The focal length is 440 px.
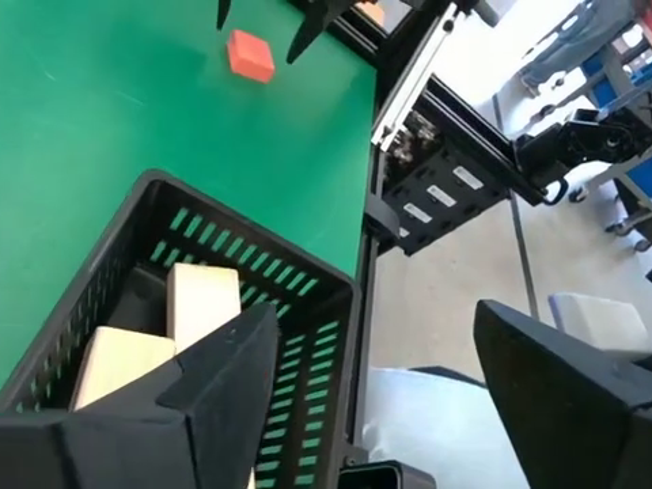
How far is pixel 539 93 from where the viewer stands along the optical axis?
3825 mm

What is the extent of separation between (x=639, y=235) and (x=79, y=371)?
4.367 metres

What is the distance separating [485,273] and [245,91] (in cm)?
193.4

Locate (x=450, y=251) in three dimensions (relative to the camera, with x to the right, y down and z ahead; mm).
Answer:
(556, 34, 1963)

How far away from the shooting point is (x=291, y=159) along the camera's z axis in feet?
1.045

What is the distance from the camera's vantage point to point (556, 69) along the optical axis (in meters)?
3.620

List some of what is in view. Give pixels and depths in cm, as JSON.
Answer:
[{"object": "red cube", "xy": [249, 55], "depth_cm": 32.5}, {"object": "black slatted bin", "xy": [160, 270], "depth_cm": 21.1}]

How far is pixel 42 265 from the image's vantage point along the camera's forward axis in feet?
0.621

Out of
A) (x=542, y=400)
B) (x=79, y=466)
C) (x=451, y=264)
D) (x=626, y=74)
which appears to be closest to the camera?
(x=79, y=466)

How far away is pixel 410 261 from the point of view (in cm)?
175.2

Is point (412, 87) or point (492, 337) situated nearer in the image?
point (492, 337)

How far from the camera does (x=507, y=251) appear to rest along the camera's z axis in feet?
7.546

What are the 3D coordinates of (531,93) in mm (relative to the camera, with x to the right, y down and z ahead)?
(1810, -1330, 3835)

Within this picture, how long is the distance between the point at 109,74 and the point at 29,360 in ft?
0.630

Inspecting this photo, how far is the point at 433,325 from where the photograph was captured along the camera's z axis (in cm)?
165.5

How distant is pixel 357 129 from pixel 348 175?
6.4 centimetres

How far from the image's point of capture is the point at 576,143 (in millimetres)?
511

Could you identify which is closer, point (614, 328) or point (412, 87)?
point (412, 87)
